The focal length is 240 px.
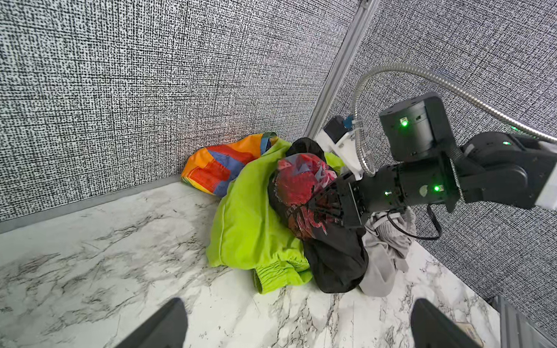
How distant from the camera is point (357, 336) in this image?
0.410 meters

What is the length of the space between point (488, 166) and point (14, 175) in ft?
1.971

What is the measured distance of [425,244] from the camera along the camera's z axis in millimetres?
718

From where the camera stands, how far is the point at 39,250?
0.355 metres

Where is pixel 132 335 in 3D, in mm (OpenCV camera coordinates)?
(-43, 44, 74)

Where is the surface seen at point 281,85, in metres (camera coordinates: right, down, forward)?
(0.012, -0.220, 0.642)

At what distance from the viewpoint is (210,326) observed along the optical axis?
351mm

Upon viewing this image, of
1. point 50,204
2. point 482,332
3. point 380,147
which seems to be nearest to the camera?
point 50,204

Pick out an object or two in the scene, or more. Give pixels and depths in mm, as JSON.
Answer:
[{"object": "cloth", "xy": [301, 184], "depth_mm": 406}, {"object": "lime-green garment", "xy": [245, 221], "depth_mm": 413}]

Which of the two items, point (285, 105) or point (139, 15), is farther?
point (285, 105)

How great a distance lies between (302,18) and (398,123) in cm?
41.7

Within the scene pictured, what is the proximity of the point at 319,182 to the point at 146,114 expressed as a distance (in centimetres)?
32.7

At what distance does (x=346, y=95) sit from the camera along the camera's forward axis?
76.2 cm

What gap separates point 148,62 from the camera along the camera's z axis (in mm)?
399

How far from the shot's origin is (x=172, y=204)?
1.569 feet

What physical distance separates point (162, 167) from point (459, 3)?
2.560ft

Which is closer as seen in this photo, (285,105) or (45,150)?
(45,150)

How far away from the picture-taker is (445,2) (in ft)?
1.858
